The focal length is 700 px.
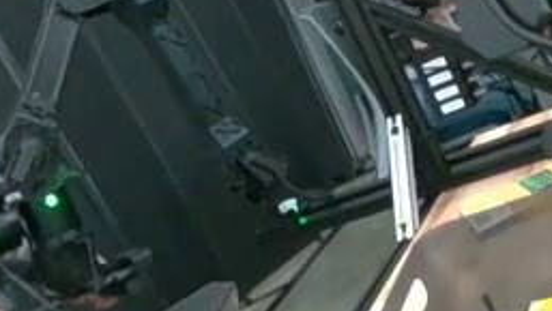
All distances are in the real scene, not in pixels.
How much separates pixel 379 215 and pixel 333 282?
153 mm

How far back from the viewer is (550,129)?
0.445 metres

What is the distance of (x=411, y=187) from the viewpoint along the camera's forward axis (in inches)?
27.41

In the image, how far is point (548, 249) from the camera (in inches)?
17.22

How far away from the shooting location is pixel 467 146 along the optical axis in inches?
31.80

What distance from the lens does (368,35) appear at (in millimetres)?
719

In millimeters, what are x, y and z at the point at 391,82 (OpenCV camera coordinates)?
(121, -75, 724)

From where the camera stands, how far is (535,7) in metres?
0.417

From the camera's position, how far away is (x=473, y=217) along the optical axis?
1.482ft

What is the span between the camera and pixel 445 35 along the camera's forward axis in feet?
2.382

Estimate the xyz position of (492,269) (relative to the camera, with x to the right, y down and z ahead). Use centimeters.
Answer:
(14.6, 7.6, 45.5)

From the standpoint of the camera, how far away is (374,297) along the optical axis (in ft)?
2.007

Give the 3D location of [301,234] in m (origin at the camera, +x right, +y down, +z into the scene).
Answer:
(0.033, 0.098, 0.857)
